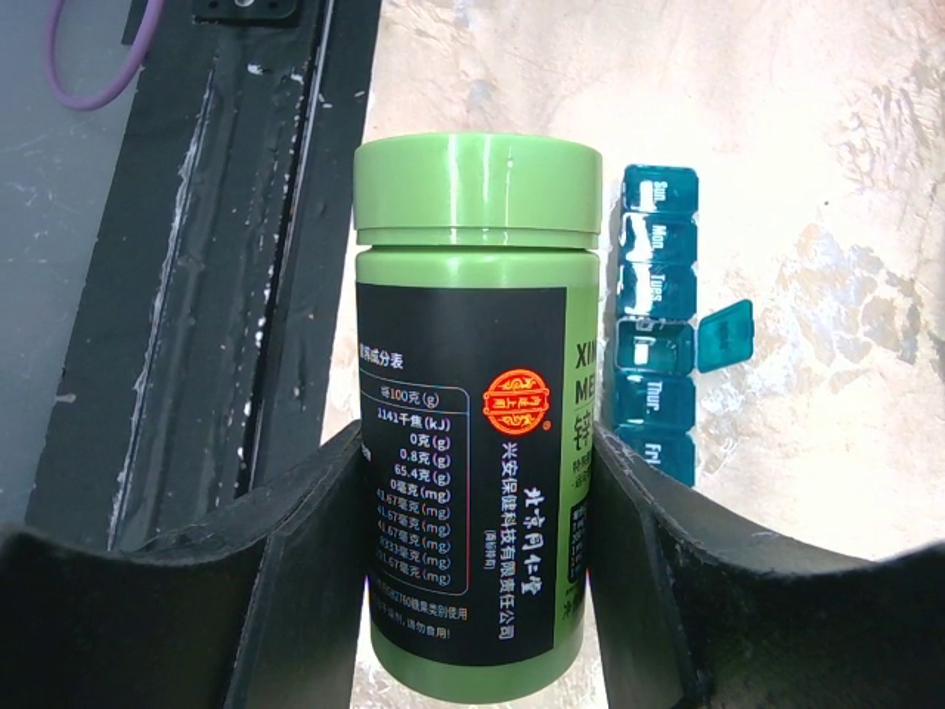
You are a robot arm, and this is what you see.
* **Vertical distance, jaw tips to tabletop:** 0.154 m
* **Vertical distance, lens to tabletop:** 0.303 m
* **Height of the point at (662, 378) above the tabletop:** 0.022 m
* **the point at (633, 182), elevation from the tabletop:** 0.023 m
